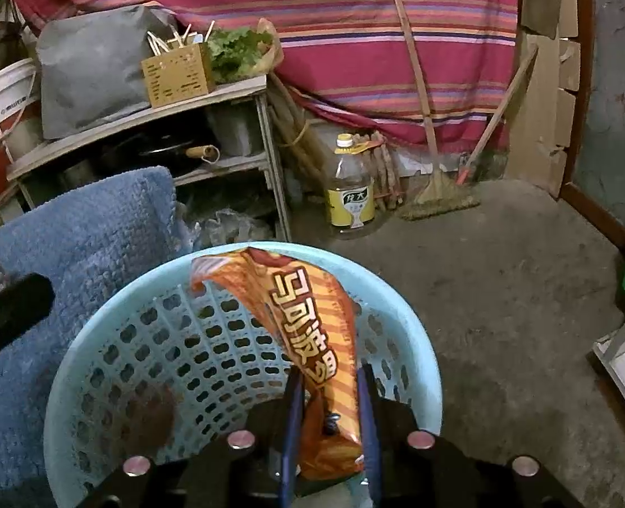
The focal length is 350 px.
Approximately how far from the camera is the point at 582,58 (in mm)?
839

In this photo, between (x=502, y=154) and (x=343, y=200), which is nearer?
(x=343, y=200)

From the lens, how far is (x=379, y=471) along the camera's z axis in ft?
0.216

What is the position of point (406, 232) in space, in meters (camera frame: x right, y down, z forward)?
(0.311, -0.072, 1.115)

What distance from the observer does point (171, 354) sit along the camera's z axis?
0.907ft

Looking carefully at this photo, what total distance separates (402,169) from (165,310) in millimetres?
1194

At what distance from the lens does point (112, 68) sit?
0.670 metres

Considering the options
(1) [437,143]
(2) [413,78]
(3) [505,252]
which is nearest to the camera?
(3) [505,252]

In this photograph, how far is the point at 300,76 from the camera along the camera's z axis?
1077 mm

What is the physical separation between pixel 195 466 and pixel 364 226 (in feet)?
3.556

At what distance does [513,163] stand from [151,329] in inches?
60.34

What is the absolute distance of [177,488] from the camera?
58 millimetres

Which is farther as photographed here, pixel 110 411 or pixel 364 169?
pixel 364 169

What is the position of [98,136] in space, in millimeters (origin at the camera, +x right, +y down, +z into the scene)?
(-512, -291, 681)

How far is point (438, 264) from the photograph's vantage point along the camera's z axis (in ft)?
3.226

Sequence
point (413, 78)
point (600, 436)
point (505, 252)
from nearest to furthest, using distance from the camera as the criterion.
point (600, 436) → point (505, 252) → point (413, 78)

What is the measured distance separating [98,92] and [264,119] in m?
0.466

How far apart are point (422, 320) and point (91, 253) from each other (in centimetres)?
75.0

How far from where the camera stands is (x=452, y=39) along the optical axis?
1.019 meters

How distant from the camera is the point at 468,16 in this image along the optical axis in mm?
959

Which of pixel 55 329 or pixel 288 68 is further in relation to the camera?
pixel 288 68

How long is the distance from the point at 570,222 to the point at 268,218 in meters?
1.145

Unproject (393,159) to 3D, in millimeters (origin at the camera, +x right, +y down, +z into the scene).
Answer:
(303, -362, 1261)
